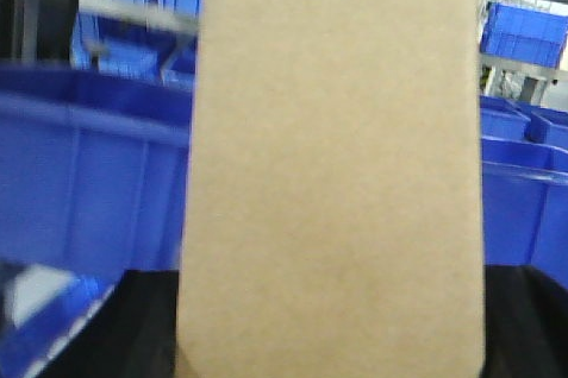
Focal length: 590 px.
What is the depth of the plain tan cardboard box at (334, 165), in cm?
9.1
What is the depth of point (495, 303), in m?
0.095
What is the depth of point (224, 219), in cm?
9.0
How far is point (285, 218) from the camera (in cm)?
9.0
